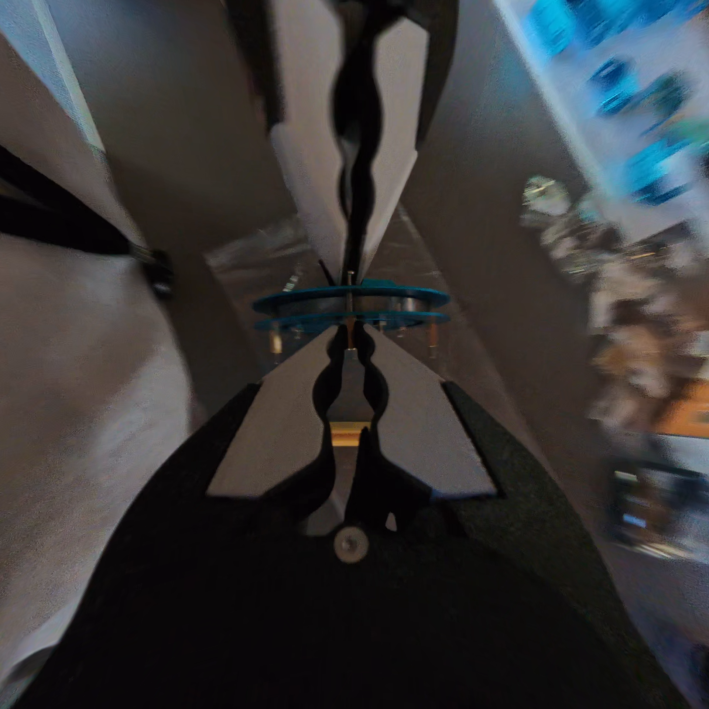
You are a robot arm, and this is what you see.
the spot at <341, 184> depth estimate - 12.2 centimetres
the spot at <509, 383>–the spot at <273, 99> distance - 26.0 centimetres
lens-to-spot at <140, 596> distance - 4.8 centimetres
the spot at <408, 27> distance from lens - 11.2 centimetres
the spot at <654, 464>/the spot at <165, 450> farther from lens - the spot at <654, 464>
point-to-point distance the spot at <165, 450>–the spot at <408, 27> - 24.5 centimetres
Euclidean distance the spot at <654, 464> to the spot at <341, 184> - 34.1 centimetres
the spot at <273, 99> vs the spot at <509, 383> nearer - the spot at <273, 99>
